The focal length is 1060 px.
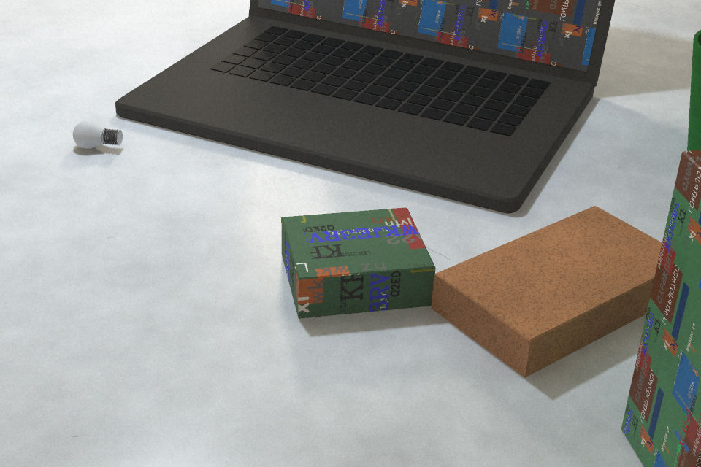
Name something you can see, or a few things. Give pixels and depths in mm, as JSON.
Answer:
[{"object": "bulb", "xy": [95, 135], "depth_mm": 779}]

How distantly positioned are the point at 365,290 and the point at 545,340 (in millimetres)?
109

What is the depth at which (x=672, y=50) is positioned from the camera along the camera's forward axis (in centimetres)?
98.9

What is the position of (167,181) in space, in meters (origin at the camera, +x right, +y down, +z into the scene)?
(-0.130, -0.037, 0.753)

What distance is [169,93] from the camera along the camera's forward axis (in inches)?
33.41

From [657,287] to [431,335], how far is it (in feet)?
0.51

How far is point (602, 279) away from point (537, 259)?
0.131 feet

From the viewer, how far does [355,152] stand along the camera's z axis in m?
0.77

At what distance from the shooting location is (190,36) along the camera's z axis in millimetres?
985

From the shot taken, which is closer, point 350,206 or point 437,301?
point 437,301

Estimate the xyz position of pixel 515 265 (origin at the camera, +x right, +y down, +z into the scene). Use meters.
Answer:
(0.097, 0.019, 0.627)

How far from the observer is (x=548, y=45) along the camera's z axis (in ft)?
2.94

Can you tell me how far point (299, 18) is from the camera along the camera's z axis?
38.66 inches

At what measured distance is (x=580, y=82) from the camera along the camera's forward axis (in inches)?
35.11

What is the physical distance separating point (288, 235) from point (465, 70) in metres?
0.33

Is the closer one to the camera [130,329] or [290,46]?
[130,329]

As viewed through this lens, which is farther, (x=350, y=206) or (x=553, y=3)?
(x=553, y=3)

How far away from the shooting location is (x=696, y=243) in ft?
1.49
